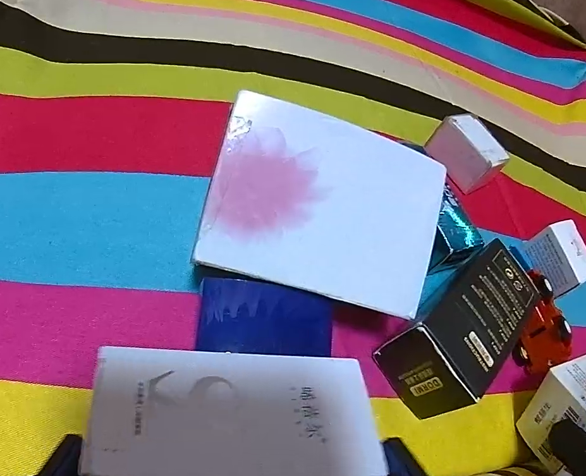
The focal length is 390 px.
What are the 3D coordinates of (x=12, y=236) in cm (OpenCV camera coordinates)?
(-12.2, -0.7, 14.0)

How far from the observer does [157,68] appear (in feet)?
0.769

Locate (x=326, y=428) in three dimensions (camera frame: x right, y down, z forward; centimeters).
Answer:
(1.0, 5.1, 9.7)

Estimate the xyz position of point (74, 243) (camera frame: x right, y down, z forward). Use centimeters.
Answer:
(-9.2, -0.1, 14.8)

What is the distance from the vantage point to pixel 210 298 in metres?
0.127

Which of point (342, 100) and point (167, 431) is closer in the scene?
point (167, 431)

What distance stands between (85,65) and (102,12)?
0.086 meters

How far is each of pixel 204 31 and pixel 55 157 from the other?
176 mm

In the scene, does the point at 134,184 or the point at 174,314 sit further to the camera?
the point at 134,184

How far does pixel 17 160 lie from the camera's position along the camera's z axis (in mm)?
162

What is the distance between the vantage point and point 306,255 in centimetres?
13.5

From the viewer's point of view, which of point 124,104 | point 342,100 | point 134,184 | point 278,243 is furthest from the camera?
point 342,100

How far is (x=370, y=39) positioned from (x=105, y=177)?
1.047 feet

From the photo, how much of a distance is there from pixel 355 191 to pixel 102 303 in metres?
0.105

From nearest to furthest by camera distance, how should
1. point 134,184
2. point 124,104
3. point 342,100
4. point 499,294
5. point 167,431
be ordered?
point 167,431
point 499,294
point 134,184
point 124,104
point 342,100

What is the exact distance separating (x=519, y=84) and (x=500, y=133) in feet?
0.696

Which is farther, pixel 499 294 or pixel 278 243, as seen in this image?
pixel 499 294

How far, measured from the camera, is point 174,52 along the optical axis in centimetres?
25.1

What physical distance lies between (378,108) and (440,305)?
186mm

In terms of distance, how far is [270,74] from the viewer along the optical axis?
0.261 metres

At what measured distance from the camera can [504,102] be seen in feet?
1.363

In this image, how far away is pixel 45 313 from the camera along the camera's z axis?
0.419 feet

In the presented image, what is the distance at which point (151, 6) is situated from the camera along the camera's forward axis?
0.958ft
